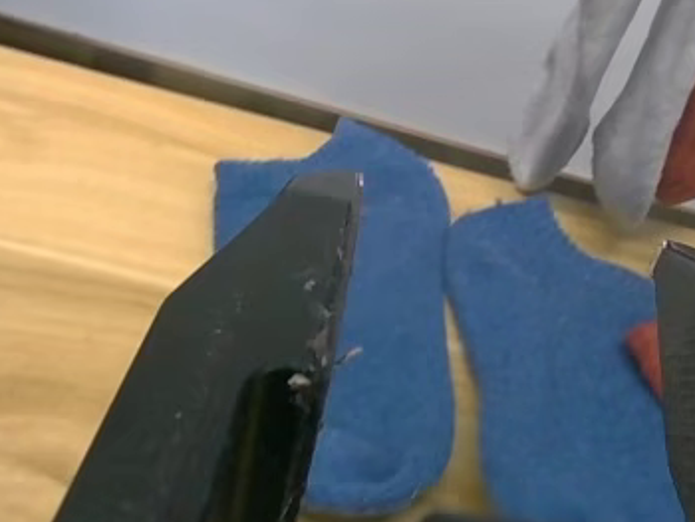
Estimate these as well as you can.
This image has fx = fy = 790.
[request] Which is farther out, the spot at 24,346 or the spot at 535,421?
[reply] The spot at 24,346
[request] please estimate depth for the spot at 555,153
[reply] Approx. 344 millimeters
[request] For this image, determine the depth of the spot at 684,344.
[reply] Approx. 86 millimeters
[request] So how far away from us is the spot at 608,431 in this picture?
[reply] Approx. 257 millimeters
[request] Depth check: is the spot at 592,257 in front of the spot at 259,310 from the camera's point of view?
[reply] No
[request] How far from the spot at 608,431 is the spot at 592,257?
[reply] Approx. 87 millimeters
